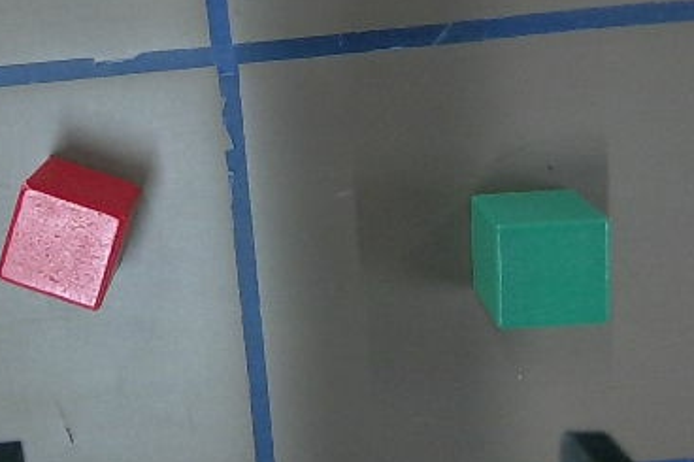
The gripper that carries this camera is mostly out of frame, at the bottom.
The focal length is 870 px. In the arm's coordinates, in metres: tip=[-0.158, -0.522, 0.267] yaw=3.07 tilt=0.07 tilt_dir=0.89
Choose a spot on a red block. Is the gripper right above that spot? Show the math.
Red block: at (72, 214)
Going straight down, the gripper lands at: (268, 167)
Offset right in the image ≈ -0.087 m
Offset up in the image ≈ -0.009 m
Image right, in the arm's axes = (cos(yaw), sin(yaw)) = (cos(3.07), sin(3.07)) = (-0.997, 0.072)
Image up, in the arm's axes = (-sin(yaw), cos(yaw)) = (-0.072, -0.997)
Move = offset right × image right + offset up × image up = -0.087 × (-0.997, 0.072) + (-0.009) × (-0.072, -0.997) = (0.087, 0.003) m
Goal = tip + move = (-0.158, -0.522) + (0.087, 0.003) = (-0.071, -0.519) m
Length of the move = √(0.087² + 0.003²) = 0.087 m
Lined up (within 0.02 m)? 0.087 ≥ 0.02, so no
